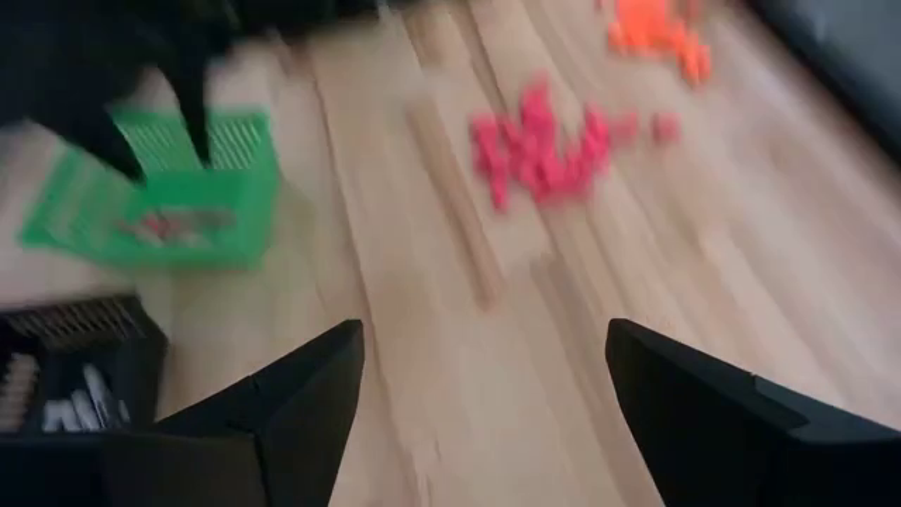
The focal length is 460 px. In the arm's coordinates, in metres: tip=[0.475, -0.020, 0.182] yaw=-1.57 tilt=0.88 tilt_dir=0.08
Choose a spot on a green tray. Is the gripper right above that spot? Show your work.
Green tray: pixel (89, 199)
Spot straight below the gripper: (495, 442)
Offset right in the image ≈ -0.295 m
Offset up in the image ≈ 0.167 m
Image right, in the arm's axes = (cos(yaw), sin(yaw)) = (cos(-1.57), sin(-1.57)) = (0.001, -1.000)
Image up, in the arm's axes = (-sin(yaw), cos(yaw)) = (1.000, 0.001)
Move = offset right * image right + offset up * image up = -0.295 * (0.001, -1.000) + 0.167 * (1.000, 0.001) = (0.167, 0.295) m
Target = tip + move = (0.475, -0.020) + (0.167, 0.295) = (0.642, 0.275) m
Distance to move = sqrt(0.167^2 + 0.295^2) = 0.339 m
Lined up (within 0.02 m)? 0.339 >= 0.02, so no
